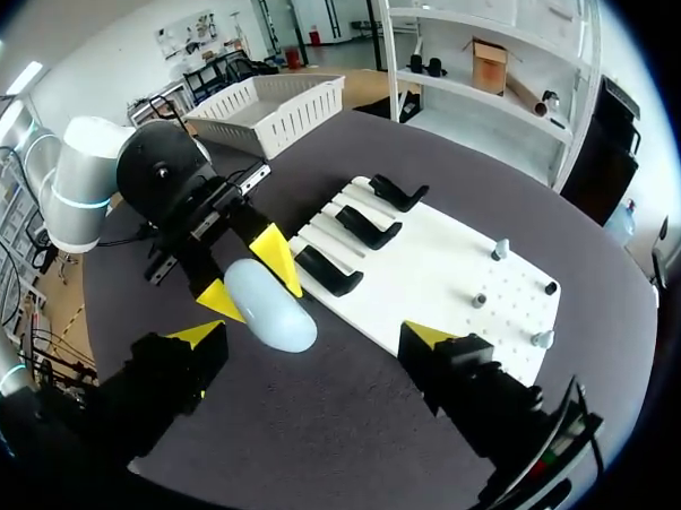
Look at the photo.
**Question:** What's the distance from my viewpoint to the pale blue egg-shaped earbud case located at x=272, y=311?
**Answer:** 10 cm.

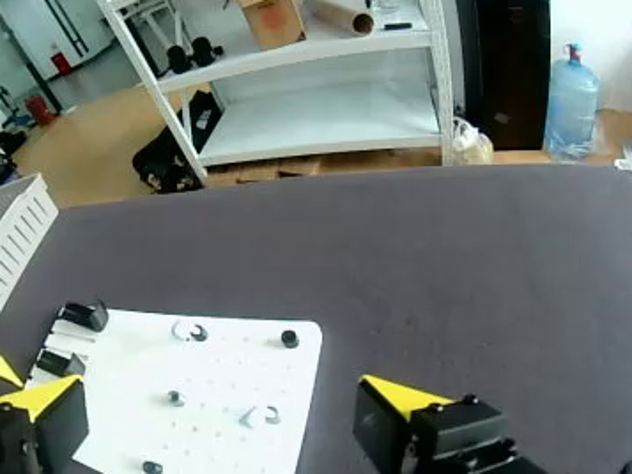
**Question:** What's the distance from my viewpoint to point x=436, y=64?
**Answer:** 118 cm.

